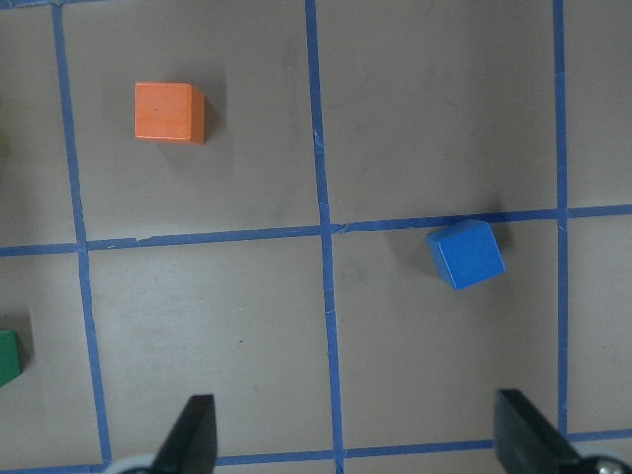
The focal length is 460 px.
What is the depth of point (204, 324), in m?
0.470
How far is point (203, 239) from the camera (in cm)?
46.0
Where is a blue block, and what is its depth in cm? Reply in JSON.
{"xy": [464, 249], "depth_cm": 41.0}
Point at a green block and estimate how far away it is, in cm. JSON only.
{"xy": [10, 360], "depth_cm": 45.9}
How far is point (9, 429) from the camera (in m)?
0.481
